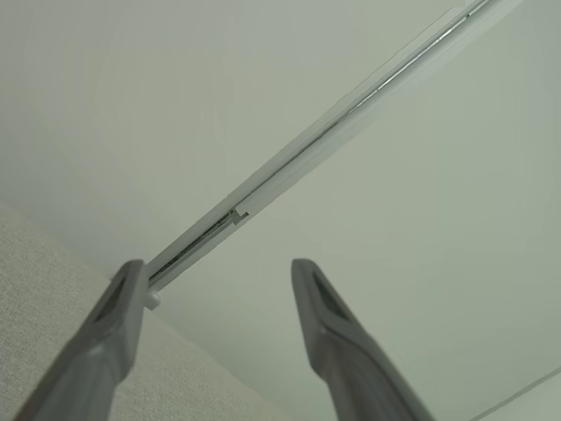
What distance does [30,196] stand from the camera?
24.36 inches

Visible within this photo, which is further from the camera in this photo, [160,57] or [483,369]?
[483,369]

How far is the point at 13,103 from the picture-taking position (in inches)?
21.98

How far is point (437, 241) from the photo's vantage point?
88.6 cm

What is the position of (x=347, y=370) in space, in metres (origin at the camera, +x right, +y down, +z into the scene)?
(0.013, 0.032, 0.072)

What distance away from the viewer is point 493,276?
0.972 m

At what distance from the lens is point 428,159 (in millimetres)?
801

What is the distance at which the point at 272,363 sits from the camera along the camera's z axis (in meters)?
0.908

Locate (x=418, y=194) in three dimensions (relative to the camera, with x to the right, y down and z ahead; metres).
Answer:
(0.289, -0.032, 0.826)

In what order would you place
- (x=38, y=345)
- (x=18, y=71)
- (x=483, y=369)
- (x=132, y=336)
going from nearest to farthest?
(x=132, y=336) → (x=38, y=345) → (x=18, y=71) → (x=483, y=369)

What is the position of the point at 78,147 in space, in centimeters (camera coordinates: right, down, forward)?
(-35.5, -11.4, 61.3)

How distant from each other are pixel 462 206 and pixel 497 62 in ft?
0.952

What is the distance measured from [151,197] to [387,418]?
0.680m

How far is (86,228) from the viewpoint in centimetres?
67.0

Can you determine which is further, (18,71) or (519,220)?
(519,220)

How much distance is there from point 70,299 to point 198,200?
1.340 ft

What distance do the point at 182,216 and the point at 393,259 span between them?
19.30 inches

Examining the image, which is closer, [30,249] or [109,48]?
[30,249]

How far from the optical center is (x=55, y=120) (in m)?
0.587

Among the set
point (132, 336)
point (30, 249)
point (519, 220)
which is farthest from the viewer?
point (519, 220)

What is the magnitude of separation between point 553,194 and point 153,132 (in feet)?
2.953

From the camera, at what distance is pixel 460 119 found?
78.6 cm

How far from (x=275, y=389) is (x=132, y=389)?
727 mm
